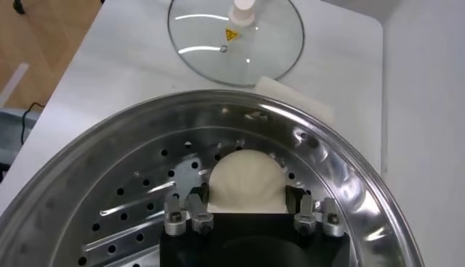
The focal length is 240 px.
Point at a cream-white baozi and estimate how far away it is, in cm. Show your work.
Location: (243, 178)
Opposite edges: (208, 181), (286, 181)
Span in pixels = 286 − 208 = 78 px
True span ≈ 7.7 cm
Distance = focal length × true span / span in pixels = 240 × 7.7 / 78 = 23.7 cm
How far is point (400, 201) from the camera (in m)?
0.385
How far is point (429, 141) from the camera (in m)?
0.363
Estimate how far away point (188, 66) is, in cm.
44.9
